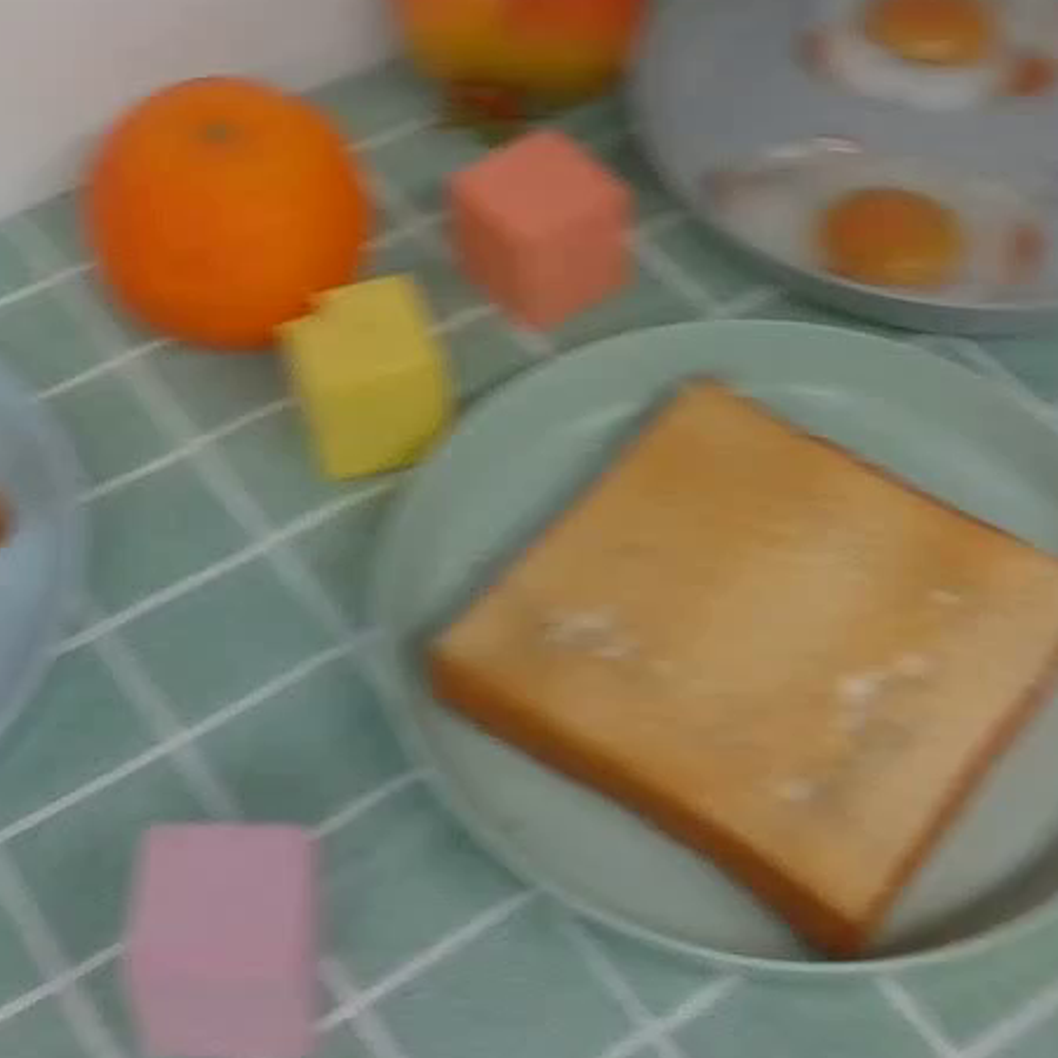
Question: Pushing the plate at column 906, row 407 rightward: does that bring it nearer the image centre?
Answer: no

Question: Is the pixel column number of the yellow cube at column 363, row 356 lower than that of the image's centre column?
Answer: yes

